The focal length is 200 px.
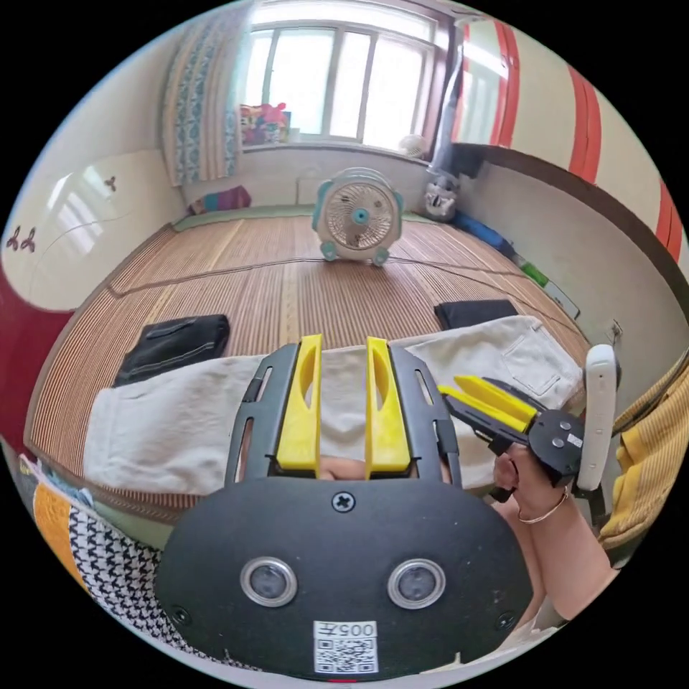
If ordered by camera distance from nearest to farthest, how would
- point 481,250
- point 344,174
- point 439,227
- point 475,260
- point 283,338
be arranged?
point 283,338 < point 344,174 < point 475,260 < point 481,250 < point 439,227

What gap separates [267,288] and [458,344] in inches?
23.55

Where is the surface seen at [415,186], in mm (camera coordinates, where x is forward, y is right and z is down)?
(1541, 692, -1596)

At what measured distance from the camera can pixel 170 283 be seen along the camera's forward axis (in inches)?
25.30

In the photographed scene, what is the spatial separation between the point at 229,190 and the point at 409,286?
1757 mm

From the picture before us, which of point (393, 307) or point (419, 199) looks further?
point (419, 199)

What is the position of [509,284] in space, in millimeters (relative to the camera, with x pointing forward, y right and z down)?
(893, 933, -368)

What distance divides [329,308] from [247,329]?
9.44 inches

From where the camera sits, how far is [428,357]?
434 mm

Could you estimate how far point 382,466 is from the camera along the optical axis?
6.2 centimetres

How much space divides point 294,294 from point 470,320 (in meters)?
0.56

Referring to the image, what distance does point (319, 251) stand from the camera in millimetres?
839

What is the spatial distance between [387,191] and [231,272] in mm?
689

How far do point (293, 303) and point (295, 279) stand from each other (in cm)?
13.8

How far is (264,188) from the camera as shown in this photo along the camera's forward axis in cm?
133.2

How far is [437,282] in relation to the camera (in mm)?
768

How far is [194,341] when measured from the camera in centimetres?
37.8

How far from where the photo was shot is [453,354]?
440mm

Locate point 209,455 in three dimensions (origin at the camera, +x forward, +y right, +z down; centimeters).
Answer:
(27.5, -23.9, 18.6)

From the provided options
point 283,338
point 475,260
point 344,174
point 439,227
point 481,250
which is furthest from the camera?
point 439,227

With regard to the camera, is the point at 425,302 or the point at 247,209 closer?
the point at 425,302

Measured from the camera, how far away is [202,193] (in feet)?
3.83
